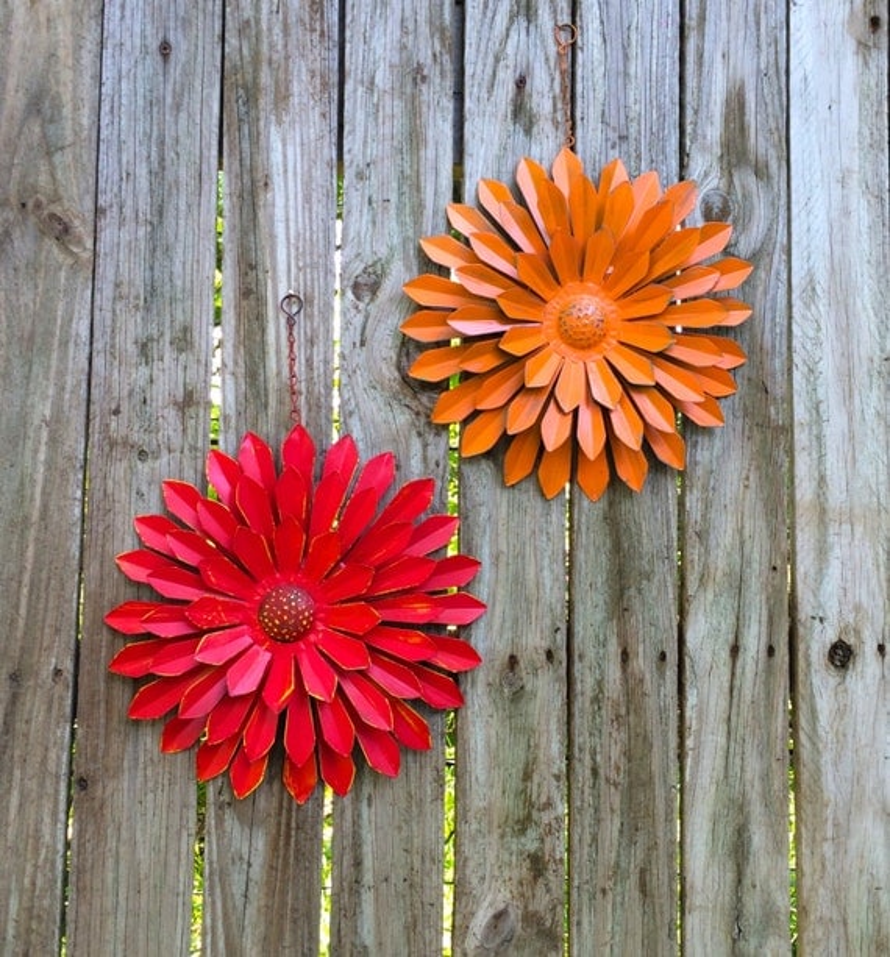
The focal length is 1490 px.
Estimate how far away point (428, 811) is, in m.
1.543
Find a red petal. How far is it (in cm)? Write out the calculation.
Pixel: (299, 729)
Edges: (299, 687), (300, 765)
Size in pixels = √((300 − 299)² + (765 − 687)²) = 78 px
Actual size ≈ 7.8 cm
Distance from the camera = focal length × actual size / size in pixels = 1490 × 7.8 / 78 = 149.0 cm
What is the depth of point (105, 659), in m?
1.526
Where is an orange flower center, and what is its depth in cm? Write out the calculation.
Pixel: (580, 317)
Edges: (544, 317), (614, 319)
Size in pixels = √((614 − 544)² + (319 − 317)²) = 70 px
Actual size ≈ 7.3 cm
Distance from the camera = focal length × actual size / size in pixels = 1490 × 7.3 / 70 = 155.4 cm
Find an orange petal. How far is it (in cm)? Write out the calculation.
Pixel: (439, 292)
Edges: (403, 286), (483, 302)
Size in pixels = √((483 − 403)² + (302 − 286)²) = 82 px
Actual size ≈ 8.4 cm
Distance from the camera = focal length × actual size / size in pixels = 1490 × 8.4 / 82 = 152.6 cm
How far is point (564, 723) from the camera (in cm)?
156.4
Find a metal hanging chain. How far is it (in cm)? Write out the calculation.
Pixel: (291, 320)
Edges: (291, 292), (294, 423)
Size in pixels = √((294 − 291)² + (423 − 292)²) = 131 px
Actual size ≈ 13.8 cm
Distance from the camera = focal length × actual size / size in pixels = 1490 × 13.8 / 131 = 157.0 cm
